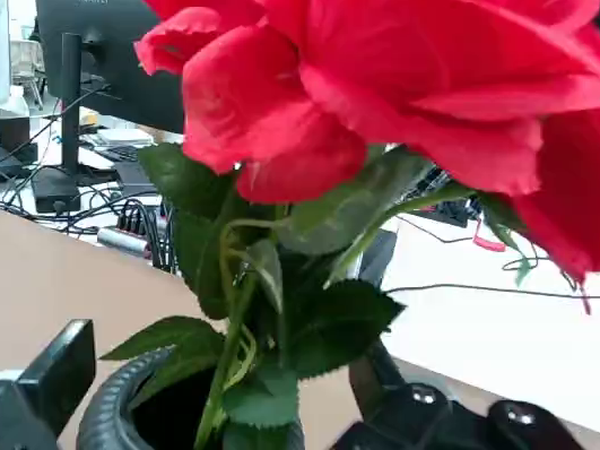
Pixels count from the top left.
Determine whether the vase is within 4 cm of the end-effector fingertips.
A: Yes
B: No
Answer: B
